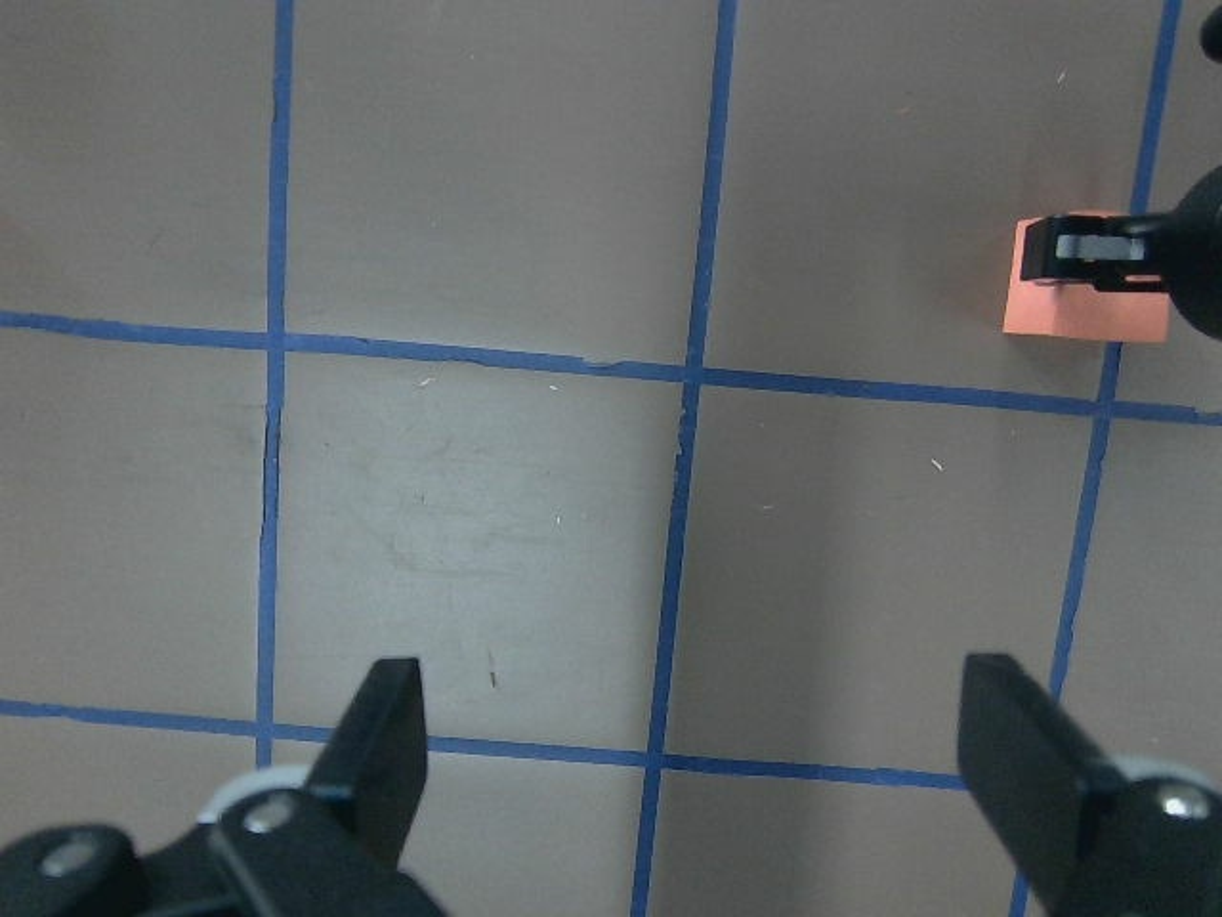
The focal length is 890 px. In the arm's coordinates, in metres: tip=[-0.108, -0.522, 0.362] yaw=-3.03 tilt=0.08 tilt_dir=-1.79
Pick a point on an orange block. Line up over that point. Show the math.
Orange block: pixel (1091, 300)
Where the gripper would land: (645, 440)
Gap right in the image: about 0.225 m
Gap up in the image: about 0.075 m
Image right, in the arm's axes = (cos(yaw), sin(yaw)) = (cos(-3.03), sin(-3.03)) = (-0.994, -0.111)
Image up, in the arm's axes = (-sin(yaw), cos(yaw)) = (0.111, -0.994)
Move = gap right * image right + gap up * image up = 0.225 * (-0.994, -0.111) + 0.075 * (0.111, -0.994) = (-0.215, -0.100) m
Goal = tip + move = (-0.108, -0.522) + (-0.215, -0.100) = (-0.323, -0.622) m
Length of the move = sqrt((-0.215)^2 + (-0.100)^2) = 0.237 m
Already lined up (within 0.02 m)? 0.237 >= 0.02, so no
